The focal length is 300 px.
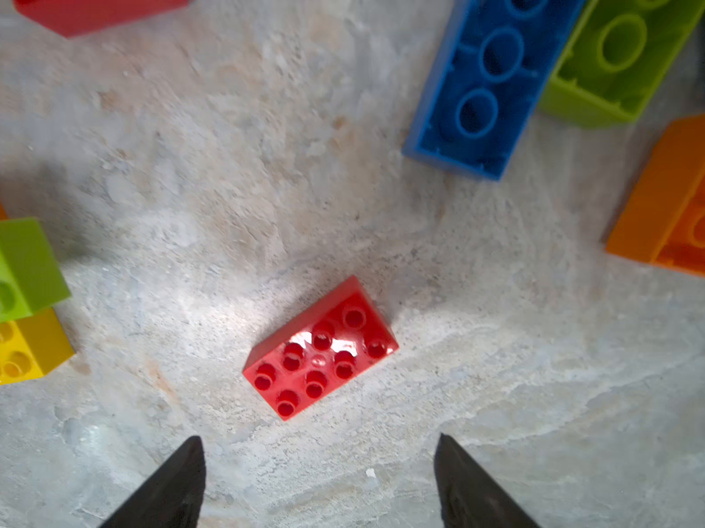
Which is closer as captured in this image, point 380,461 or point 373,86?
point 373,86

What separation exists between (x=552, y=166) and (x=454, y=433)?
0.421ft

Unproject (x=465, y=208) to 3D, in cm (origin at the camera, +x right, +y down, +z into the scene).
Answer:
(4.6, -2.2, 13.4)

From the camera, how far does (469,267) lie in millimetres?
141

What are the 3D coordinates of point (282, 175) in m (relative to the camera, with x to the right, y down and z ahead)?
(-0.030, -0.034, 0.123)

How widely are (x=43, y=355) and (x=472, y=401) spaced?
8.32 inches

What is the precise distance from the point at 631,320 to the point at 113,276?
9.60 inches

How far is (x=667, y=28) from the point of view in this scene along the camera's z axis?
0.107 metres

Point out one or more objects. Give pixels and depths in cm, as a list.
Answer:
- counter (226, 183): 12.2 cm

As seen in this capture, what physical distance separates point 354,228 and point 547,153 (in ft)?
0.264

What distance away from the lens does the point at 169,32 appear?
4.22 inches

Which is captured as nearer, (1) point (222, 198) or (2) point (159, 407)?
(1) point (222, 198)

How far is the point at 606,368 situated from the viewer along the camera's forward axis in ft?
0.526

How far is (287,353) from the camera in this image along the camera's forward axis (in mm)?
121

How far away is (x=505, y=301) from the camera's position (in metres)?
0.147

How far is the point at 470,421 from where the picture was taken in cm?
16.3

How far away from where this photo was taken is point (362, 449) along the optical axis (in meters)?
0.163

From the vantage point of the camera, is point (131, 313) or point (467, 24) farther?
point (131, 313)
